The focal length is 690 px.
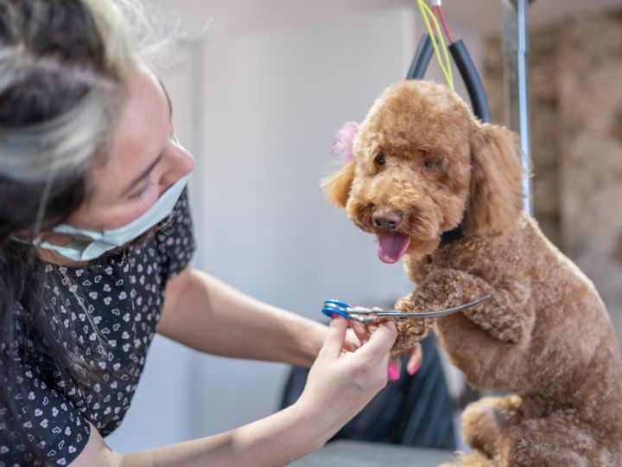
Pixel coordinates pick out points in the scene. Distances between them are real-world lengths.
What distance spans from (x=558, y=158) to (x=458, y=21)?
0.68 meters

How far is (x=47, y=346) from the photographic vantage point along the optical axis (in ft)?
2.30

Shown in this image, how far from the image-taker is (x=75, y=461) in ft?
2.24

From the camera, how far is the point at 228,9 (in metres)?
2.47

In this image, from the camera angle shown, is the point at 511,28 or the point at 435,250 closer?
the point at 435,250

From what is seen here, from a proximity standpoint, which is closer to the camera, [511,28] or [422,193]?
[422,193]

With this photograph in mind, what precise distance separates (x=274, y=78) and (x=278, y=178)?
32 cm

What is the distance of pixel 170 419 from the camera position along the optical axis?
2323mm

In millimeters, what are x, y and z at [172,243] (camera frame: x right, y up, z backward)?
(-191, -14, -948)

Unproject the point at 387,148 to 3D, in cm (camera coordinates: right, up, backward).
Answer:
(7, 7, -60)

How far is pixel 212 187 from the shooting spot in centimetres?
240

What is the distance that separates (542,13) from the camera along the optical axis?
2655 millimetres

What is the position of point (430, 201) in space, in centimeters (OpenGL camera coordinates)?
(10, 3, -57)

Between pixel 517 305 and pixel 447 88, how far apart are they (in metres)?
0.20

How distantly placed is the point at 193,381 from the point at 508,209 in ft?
6.48

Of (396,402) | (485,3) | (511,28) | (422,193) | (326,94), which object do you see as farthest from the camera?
(485,3)

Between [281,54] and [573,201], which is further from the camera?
[573,201]

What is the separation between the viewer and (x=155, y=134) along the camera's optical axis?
22.4 inches

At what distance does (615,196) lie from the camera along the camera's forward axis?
261 cm

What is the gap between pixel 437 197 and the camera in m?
0.58

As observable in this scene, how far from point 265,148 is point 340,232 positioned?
16.0 inches

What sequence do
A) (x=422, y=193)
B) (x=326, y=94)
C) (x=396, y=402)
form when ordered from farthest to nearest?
(x=326, y=94) > (x=396, y=402) > (x=422, y=193)

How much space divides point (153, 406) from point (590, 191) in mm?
1792
